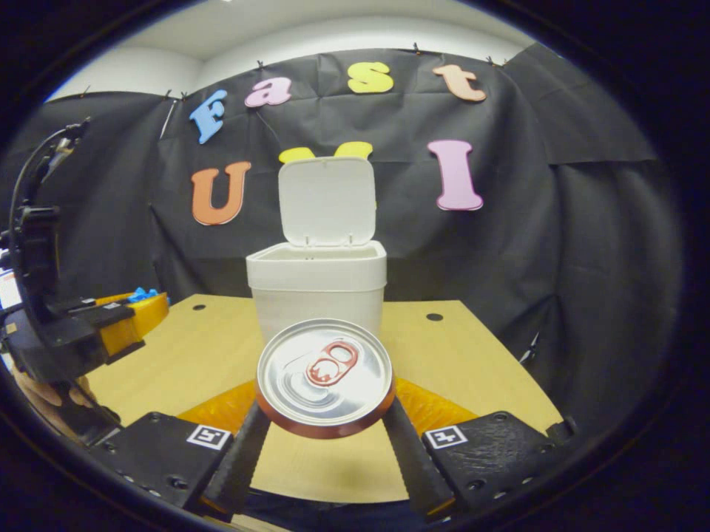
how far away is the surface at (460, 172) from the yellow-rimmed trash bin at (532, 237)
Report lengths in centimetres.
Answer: The camera can't see the yellow-rimmed trash bin from here.
Give the pixel coordinates of the red pop can.
Answer: (324, 376)
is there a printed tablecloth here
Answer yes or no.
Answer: no
Point to the bin, then give the depth in centimetres.
Answer: (318, 292), 27.6 centimetres
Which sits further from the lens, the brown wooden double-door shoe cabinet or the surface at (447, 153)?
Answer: No brown wooden double-door shoe cabinet in view, so I can't say.
